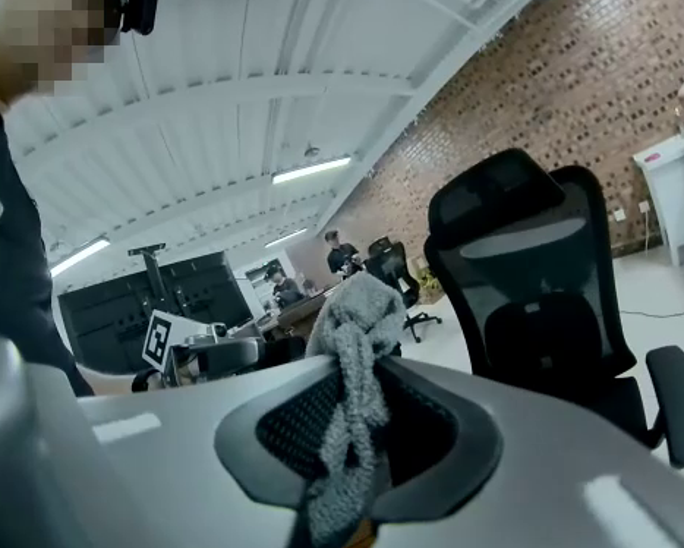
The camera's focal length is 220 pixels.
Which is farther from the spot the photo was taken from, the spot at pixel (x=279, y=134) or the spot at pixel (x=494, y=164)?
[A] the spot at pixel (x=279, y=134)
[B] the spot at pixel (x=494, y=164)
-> A
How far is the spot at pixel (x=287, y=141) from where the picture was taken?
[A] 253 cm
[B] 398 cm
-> A
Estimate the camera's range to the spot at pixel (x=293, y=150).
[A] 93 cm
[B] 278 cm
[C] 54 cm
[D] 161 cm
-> B
